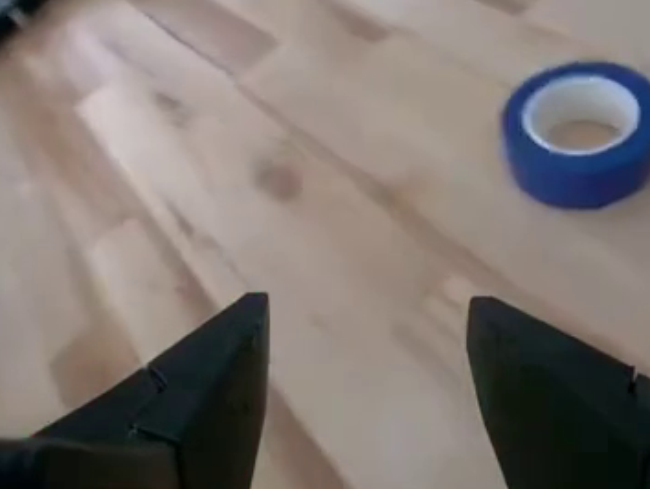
How far ahead of the fingertips is the blue tape roll, measured along the gripper's pointing direction? Answer in a sentence. -> The approach-axis offset between the TCP and the blue tape roll is 0.171 meters.
Point the gripper at the blue tape roll: going by the camera picture, up or down? Answer in a sentence. -> Going by the hand-eye camera, the hand must shift toward the blue tape roll up.
L/R offset to the blue tape roll from the tips? Answer in a sentence. -> Lining my fingers up with the blue tape roll takes a sideways move of 0.105 meters right.
